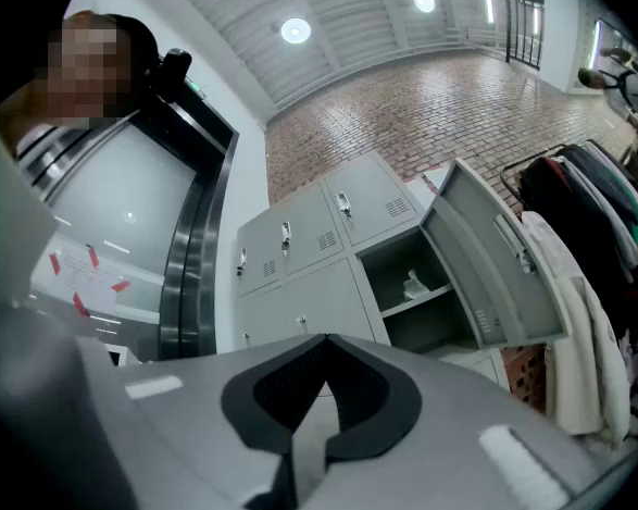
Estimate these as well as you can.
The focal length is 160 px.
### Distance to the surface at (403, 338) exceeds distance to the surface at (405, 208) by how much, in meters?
0.121

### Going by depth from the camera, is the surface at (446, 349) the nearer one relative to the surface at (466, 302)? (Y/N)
N

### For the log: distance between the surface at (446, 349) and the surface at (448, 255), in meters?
0.347

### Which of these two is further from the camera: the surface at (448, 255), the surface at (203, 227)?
surface at (203, 227)

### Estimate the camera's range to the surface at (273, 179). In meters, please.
1.771

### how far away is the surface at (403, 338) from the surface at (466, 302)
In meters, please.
0.387

